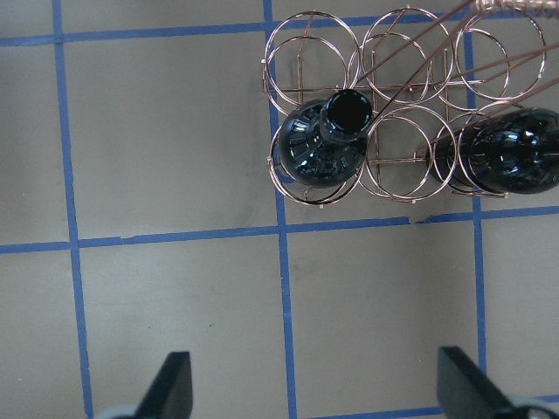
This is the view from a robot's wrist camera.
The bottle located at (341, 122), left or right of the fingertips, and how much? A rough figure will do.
Maybe 2 cm to the right.
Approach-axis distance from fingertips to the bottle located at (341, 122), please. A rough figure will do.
Roughly 7 cm.
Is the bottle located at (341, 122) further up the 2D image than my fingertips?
Yes.
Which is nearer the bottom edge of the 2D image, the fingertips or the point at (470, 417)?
The point at (470, 417) is closer to the bottom edge than the fingertips.
